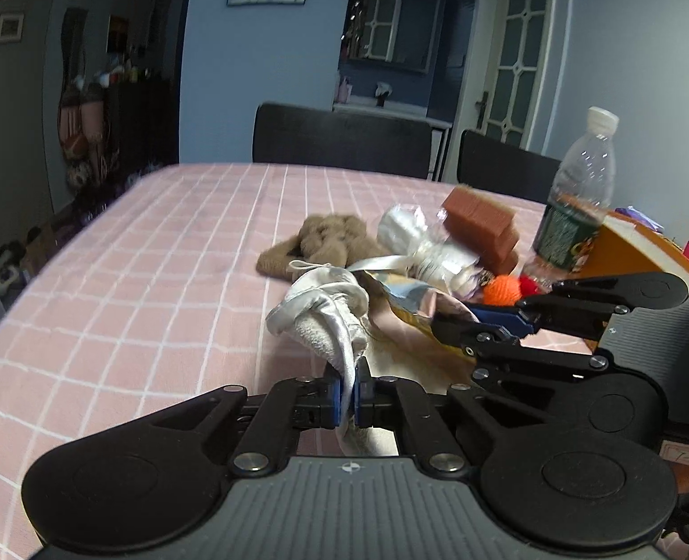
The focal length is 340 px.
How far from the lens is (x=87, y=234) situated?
13.87 inches

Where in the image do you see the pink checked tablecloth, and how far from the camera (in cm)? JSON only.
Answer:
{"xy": [170, 255], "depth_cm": 32.7}

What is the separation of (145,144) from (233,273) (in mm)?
3222

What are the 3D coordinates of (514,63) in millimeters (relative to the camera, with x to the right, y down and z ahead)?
(912, -1175, 1351)

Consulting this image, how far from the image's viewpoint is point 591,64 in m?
0.769

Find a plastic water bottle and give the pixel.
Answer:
(576,202)

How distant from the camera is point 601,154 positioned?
229 millimetres

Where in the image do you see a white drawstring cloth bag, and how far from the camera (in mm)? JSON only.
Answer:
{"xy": [324, 318], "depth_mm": 131}

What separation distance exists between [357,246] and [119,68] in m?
3.253

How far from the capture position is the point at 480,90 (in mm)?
1697

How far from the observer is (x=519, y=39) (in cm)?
126.1

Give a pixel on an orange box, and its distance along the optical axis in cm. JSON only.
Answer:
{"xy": [634, 251], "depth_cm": 22.3}

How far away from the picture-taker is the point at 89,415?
0.158 meters

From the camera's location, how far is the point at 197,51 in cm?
145.1

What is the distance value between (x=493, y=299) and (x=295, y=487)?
0.285 metres

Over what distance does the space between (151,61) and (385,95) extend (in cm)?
280.9

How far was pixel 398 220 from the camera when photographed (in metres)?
0.327

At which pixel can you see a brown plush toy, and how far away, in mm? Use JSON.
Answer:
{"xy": [322, 244], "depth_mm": 288}

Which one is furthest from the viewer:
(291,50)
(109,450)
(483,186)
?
(291,50)

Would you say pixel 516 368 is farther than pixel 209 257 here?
No

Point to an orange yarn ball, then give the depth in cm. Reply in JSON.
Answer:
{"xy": [503, 290], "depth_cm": 29.0}

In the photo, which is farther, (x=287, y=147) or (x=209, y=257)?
(x=287, y=147)

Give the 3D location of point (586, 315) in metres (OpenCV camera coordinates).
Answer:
(0.122, 0.018, 0.136)
